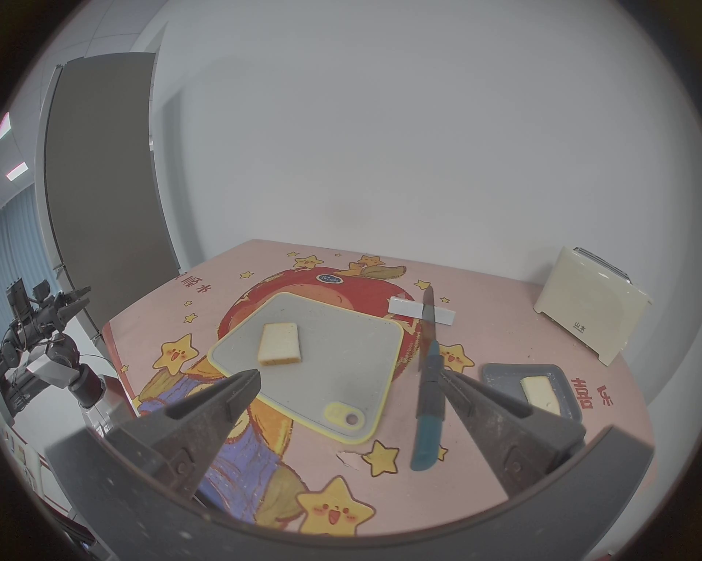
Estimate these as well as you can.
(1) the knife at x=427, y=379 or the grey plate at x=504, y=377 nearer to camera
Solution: The knife is in front.
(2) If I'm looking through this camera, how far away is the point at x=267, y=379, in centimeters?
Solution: Its depth is about 21.5cm.
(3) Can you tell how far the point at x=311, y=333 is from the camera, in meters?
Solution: Roughly 0.291m.
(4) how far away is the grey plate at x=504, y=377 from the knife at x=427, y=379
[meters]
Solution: Somewhere around 0.157m.
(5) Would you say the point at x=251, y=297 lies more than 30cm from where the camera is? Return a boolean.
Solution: true
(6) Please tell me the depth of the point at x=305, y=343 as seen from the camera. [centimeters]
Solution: Looks like 27.2cm.
